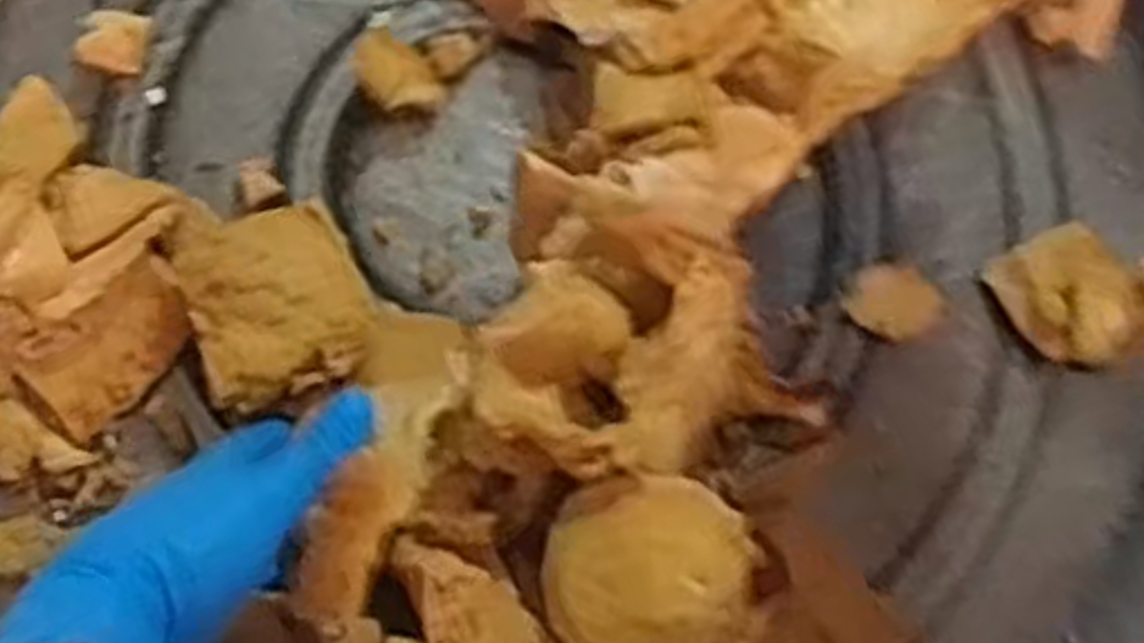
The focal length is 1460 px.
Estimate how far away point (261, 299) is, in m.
0.521
